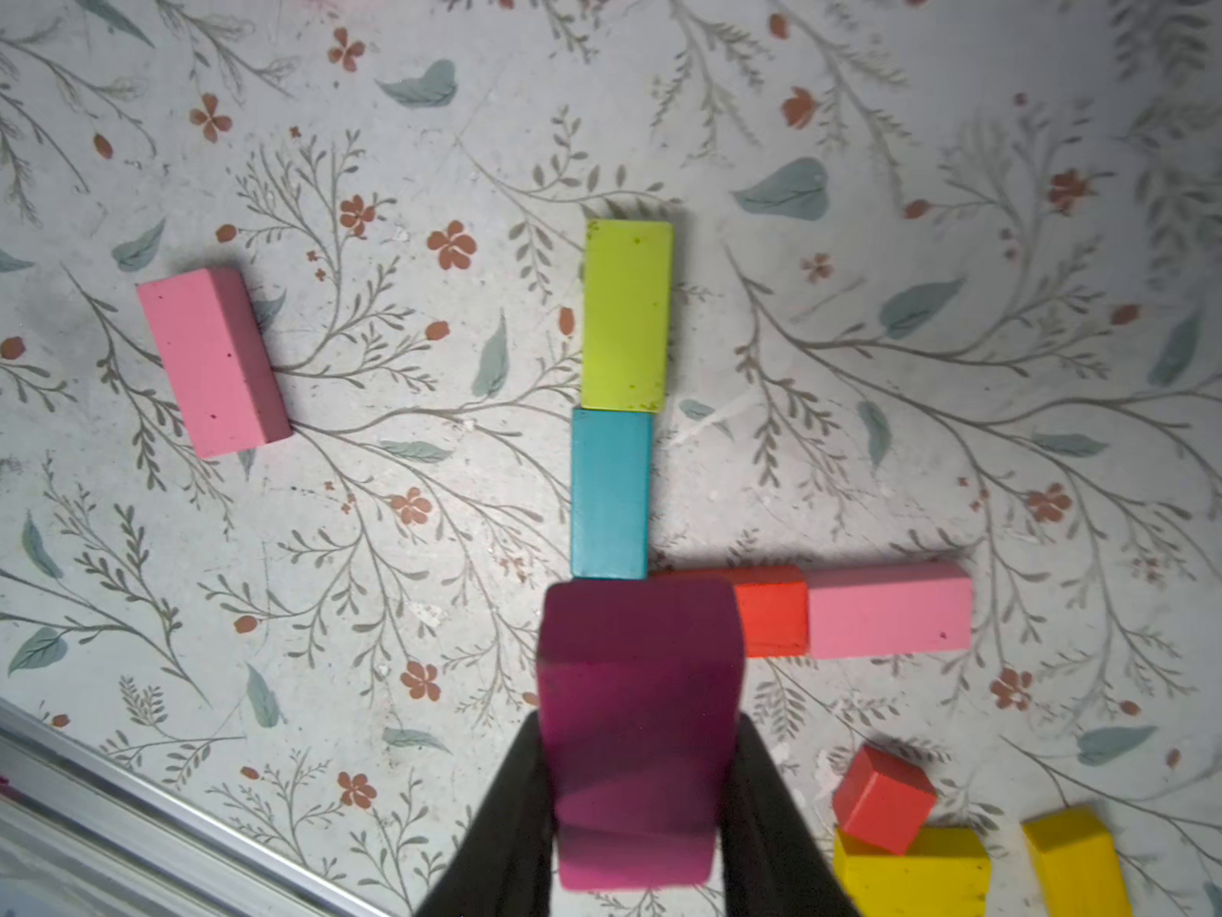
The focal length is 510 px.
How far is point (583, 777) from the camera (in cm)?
7.8
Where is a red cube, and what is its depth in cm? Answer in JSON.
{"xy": [883, 797], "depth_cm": 21.1}
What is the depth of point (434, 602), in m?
0.215
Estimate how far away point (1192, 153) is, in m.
0.175
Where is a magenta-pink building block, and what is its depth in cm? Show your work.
Location: (877, 609)
Opposite edges: (808, 616), (971, 604)
Size in the image = sqrt((971 - 808)^2 + (616 - 604)^2) = 163 px
Actual size: about 6.1 cm
Distance from the camera = focal length * actual size / size in the image = 510 * 6.1 / 163 = 19.1 cm
